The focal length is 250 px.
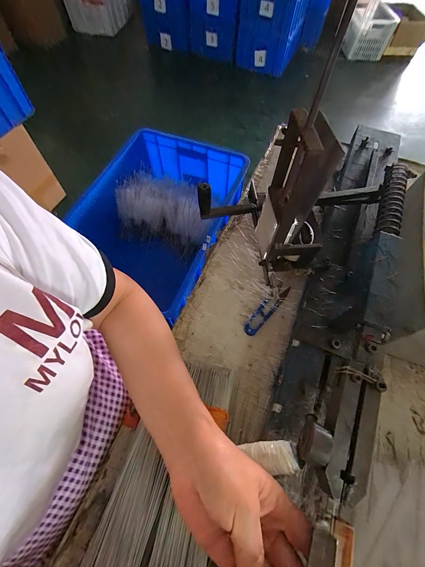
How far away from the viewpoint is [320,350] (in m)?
0.369

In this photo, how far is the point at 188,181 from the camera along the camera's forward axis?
38.76 inches

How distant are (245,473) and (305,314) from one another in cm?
25.5

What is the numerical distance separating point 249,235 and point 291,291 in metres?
0.141

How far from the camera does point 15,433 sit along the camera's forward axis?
0.197 meters

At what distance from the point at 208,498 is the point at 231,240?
0.397 meters

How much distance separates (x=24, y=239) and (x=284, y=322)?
0.366 m

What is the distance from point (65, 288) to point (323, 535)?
306mm

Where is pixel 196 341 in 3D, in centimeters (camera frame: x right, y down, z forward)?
(-2.7, 9.4, 41.4)

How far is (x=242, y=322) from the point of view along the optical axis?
16.89 inches

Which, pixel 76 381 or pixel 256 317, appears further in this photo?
pixel 256 317

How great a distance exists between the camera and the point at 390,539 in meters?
0.269

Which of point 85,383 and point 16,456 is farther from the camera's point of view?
point 85,383

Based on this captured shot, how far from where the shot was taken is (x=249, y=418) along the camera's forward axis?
0.363 meters

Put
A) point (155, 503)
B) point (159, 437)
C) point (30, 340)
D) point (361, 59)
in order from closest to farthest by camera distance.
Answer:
point (30, 340) < point (159, 437) < point (155, 503) < point (361, 59)

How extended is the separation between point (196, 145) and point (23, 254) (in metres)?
0.765

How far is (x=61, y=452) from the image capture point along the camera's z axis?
0.817 feet

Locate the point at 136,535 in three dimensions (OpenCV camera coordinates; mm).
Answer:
(-81, 266, 269)

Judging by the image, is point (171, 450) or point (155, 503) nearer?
point (171, 450)

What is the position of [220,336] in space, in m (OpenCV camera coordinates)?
(0.014, 0.088, 0.419)

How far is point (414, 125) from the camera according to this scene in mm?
1469

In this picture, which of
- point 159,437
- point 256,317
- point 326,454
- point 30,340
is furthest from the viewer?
point 256,317

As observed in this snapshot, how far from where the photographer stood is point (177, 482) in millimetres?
216
